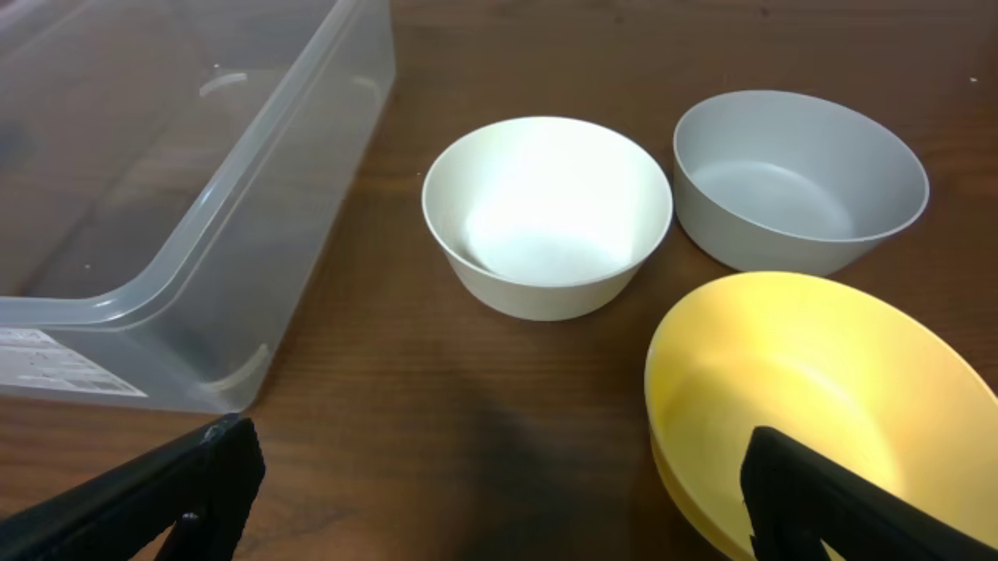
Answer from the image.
Give me the fingertip distance to the label at pixel <38, 362>. Report lengths in inches.
Answer: About 7.6 in straight-line.
